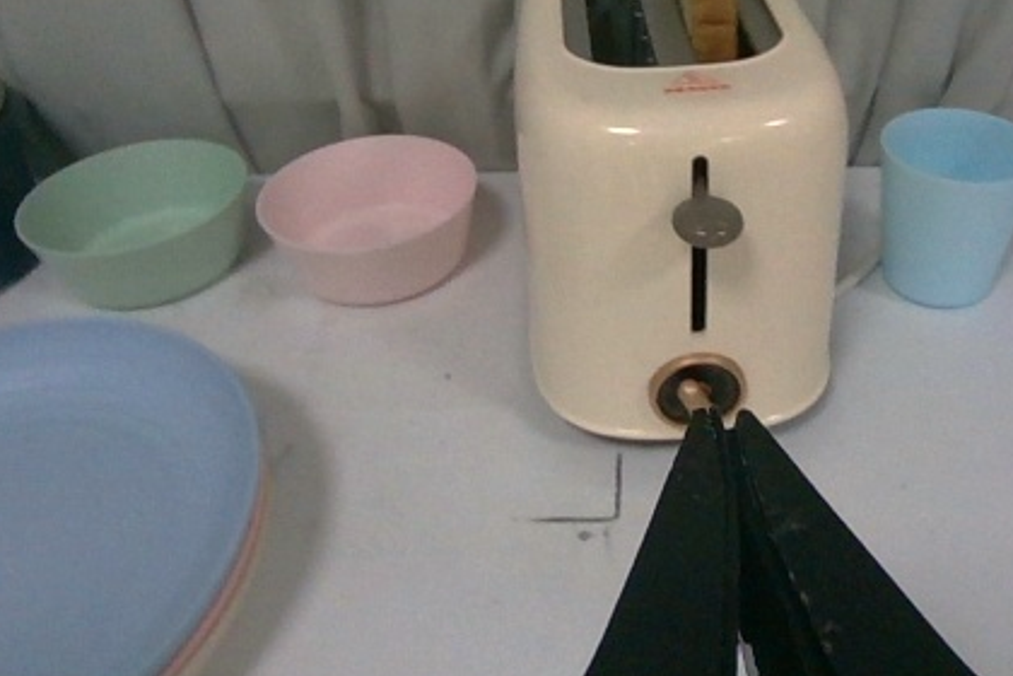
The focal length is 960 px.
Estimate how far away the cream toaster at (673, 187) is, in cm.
36.8
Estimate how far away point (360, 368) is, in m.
0.469
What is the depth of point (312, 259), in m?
0.486
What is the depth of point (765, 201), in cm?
34.9
